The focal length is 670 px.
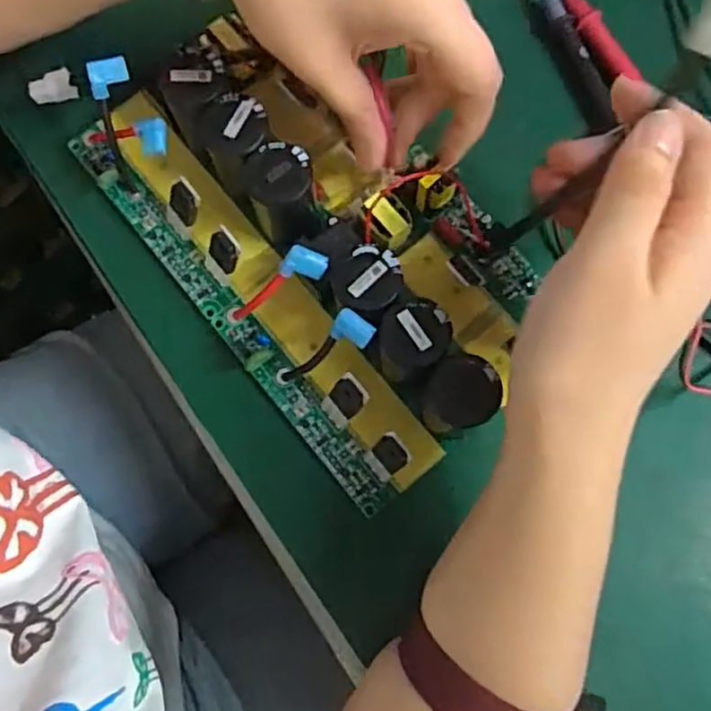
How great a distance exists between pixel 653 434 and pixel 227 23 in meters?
0.286

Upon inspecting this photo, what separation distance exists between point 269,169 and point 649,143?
0.492 ft

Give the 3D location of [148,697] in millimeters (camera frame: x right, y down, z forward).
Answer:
(-90, 149, 292)

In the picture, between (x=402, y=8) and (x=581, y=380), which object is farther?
(x=402, y=8)

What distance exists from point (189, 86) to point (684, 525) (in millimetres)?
297

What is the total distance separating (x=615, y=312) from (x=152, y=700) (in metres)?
0.253

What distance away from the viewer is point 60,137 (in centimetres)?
35.0

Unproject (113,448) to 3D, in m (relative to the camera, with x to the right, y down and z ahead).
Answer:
(-0.170, 0.065, 0.470)

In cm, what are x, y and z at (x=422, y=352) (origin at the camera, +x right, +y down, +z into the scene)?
(2.7, -0.1, 26.9)

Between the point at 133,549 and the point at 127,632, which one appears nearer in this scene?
the point at 127,632

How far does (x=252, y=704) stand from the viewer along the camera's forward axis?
0.465 m

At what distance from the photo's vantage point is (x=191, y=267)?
13.01 inches

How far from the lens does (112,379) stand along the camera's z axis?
0.484m

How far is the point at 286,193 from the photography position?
0.940 feet

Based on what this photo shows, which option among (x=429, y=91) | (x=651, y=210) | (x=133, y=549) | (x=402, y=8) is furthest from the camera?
(x=133, y=549)

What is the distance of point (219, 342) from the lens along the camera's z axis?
0.327 meters

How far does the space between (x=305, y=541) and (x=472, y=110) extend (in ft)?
0.662

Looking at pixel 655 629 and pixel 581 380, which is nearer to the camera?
pixel 581 380

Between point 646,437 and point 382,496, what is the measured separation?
0.128m

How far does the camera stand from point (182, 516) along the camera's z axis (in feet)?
1.662

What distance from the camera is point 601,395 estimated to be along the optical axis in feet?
0.707

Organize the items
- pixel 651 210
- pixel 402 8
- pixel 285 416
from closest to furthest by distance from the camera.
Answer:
pixel 651 210
pixel 402 8
pixel 285 416

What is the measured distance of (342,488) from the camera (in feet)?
1.015
